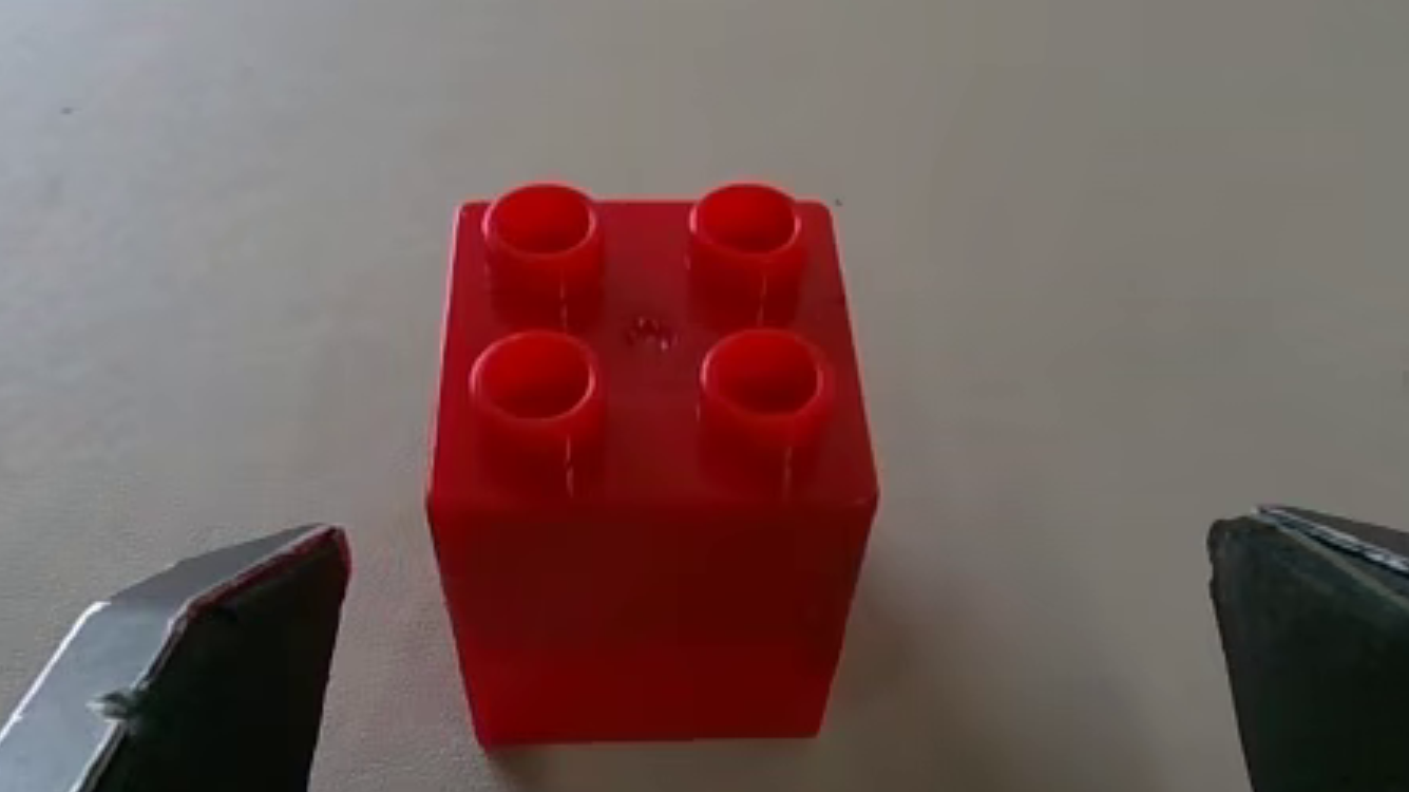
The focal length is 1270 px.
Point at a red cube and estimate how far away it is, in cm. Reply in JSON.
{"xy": [647, 467], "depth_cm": 10.0}
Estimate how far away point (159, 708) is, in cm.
6.9
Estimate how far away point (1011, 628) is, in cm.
12.8
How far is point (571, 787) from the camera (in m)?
0.12
